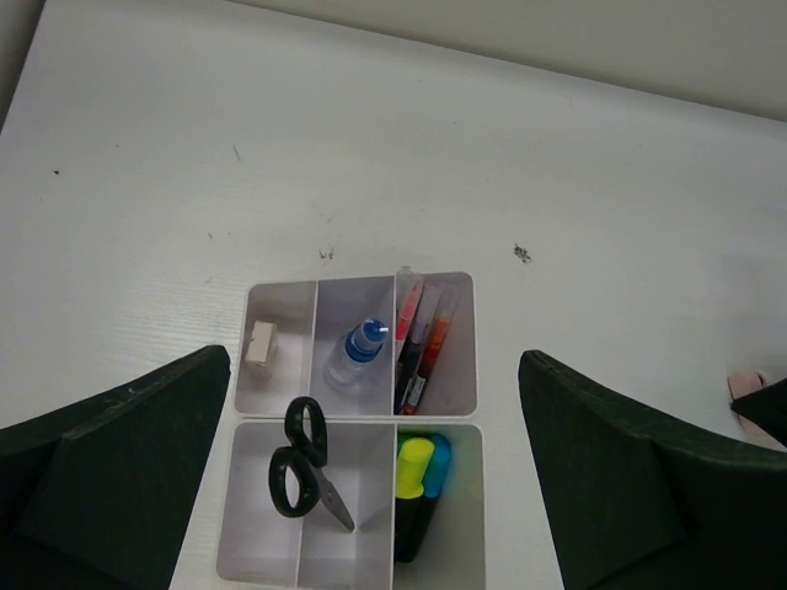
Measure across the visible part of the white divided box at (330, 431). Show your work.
Real size: about 15.9 cm
Opposite edges: (236, 431), (478, 431)
Apparent size = 478 - 236 = 242 px
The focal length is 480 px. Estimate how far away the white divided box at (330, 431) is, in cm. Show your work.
Depth = focal length * real size / apparent size = 480 * 15.9 / 242 = 31.5 cm
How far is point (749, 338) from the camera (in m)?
0.519
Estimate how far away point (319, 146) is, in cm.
47.7
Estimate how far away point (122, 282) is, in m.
0.390
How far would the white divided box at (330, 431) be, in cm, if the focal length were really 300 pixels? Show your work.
Depth = focal length * real size / apparent size = 300 * 15.9 / 242 = 19.7 cm
